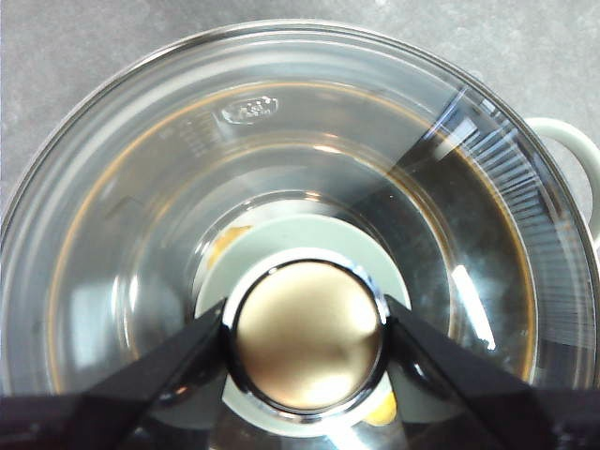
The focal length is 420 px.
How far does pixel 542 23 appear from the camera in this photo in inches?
12.94

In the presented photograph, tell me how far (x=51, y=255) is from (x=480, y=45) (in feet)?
1.041

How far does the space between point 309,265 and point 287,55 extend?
10.8cm

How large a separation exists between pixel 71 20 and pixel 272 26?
0.229 m

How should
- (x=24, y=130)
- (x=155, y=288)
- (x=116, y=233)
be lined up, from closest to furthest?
(x=116, y=233) < (x=155, y=288) < (x=24, y=130)

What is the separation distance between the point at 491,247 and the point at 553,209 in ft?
0.098

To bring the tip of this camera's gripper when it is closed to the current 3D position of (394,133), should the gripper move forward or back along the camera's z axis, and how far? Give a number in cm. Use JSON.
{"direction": "forward", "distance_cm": 6.2}

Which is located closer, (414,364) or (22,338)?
(414,364)

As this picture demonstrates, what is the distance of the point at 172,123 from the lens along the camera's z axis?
0.583 feet

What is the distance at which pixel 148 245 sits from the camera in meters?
0.201

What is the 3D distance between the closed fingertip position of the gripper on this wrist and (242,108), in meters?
0.097

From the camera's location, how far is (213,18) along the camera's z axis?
12.48 inches

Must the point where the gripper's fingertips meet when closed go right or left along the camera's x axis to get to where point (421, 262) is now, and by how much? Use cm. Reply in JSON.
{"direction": "right", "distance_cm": 5.8}

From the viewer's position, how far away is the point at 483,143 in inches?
7.20

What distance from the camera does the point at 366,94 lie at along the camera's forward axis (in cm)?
18.5

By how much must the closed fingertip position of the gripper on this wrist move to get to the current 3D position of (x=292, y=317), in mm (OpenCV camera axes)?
(-3, -5, -33)

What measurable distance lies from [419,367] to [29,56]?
0.351 m

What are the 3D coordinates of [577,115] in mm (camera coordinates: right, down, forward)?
(205, -83, 324)

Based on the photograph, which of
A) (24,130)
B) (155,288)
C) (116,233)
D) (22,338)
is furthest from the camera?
(24,130)

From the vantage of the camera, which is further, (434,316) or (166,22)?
(166,22)

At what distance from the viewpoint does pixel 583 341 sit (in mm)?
172

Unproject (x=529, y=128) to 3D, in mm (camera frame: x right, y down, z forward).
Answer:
(92, -40, 177)

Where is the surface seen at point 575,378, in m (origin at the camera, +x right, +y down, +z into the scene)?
(0.108, 0.062, 0.172)

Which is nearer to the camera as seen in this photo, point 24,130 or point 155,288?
point 155,288

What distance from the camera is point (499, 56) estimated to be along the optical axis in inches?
12.80

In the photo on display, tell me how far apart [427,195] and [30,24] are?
0.312 meters

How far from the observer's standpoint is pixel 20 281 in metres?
0.164
